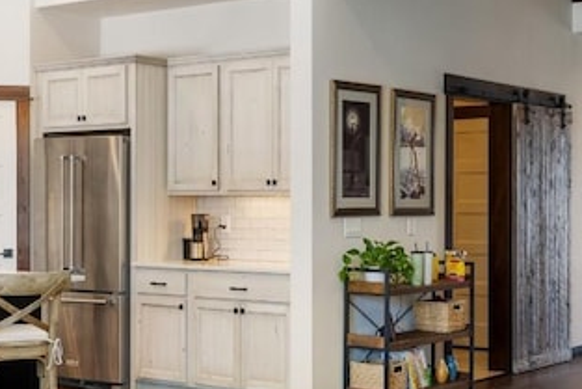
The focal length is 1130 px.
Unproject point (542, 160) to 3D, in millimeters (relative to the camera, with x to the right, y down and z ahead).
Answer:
(2029, -271, 9065)

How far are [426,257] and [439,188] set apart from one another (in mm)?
873

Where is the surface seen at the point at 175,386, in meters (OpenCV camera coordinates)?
(-0.79, 1.31, 7.76)

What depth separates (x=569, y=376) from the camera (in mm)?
8599

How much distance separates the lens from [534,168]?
896 centimetres

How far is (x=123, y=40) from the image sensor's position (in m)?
8.85

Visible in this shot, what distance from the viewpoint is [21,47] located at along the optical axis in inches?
338

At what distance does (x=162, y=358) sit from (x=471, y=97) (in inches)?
114

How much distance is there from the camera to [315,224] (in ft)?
22.6

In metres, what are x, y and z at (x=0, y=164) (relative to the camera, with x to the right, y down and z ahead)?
(-2.18, -0.22, 8.65)

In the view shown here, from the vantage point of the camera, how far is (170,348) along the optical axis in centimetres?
774

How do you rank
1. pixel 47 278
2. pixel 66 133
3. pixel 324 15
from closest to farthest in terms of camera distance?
pixel 47 278
pixel 324 15
pixel 66 133

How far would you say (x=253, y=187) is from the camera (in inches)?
298

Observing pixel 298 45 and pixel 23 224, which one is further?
pixel 23 224

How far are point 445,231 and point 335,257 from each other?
1362mm

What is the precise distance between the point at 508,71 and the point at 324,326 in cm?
292

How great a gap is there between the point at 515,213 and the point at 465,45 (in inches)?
55.4

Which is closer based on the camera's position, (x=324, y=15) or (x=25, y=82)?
(x=324, y=15)

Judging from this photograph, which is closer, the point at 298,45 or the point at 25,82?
the point at 298,45

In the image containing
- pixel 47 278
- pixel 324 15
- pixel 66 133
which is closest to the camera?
pixel 47 278

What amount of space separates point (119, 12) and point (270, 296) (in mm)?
2825

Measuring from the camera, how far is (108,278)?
800 centimetres

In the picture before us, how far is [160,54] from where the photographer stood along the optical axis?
849 centimetres
